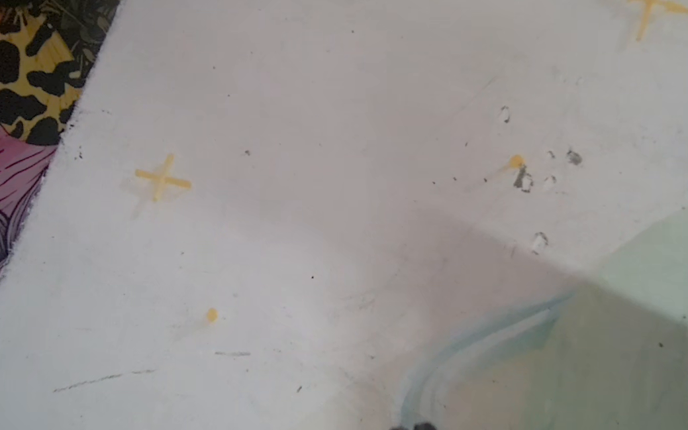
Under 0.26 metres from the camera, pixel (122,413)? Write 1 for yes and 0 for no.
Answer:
1
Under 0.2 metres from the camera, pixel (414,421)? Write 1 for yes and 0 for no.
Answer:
1
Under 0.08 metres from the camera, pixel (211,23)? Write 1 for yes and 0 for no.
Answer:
0
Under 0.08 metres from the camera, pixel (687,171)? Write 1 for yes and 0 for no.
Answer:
0
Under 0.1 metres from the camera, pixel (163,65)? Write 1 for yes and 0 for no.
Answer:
0
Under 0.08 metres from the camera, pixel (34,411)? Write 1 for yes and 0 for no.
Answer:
0
